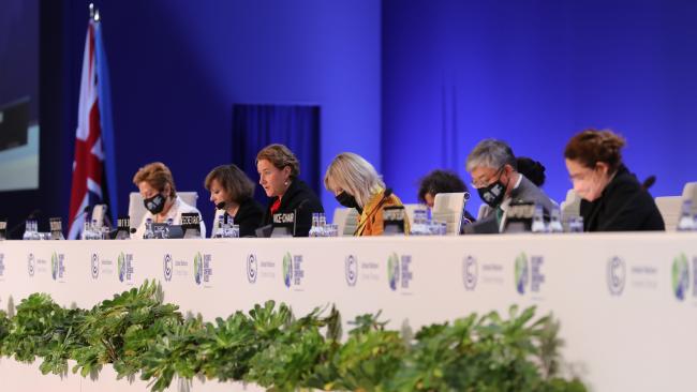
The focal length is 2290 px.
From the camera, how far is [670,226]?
874 cm

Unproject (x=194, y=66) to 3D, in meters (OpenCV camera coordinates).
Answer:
(-1.36, -1.14, 20.17)

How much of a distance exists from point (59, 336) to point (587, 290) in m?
4.87

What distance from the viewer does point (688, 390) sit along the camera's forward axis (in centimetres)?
464

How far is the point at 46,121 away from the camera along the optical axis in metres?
20.1

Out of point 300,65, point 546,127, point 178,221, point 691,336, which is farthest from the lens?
point 300,65

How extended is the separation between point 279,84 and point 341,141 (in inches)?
29.8

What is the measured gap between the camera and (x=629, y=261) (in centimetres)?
490

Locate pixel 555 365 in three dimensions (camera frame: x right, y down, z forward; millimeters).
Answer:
(476, 390, 5244)

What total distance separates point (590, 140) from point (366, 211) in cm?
284

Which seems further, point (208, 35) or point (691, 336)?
point (208, 35)

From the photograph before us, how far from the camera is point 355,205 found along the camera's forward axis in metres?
9.65

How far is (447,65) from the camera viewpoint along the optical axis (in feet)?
61.3

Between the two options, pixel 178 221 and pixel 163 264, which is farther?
pixel 178 221

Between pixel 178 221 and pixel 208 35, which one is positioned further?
pixel 208 35

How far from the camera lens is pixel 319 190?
1993 centimetres

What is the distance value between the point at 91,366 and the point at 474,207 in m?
9.21

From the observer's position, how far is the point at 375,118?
20.2 meters

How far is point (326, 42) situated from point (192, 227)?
10.5 m

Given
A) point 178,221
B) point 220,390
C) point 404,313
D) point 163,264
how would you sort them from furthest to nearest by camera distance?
point 178,221 > point 163,264 > point 220,390 > point 404,313

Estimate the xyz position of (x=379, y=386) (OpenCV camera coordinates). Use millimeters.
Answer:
(76, 472, 5670)

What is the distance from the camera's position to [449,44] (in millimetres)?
18613

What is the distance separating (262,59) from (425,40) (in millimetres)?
1671
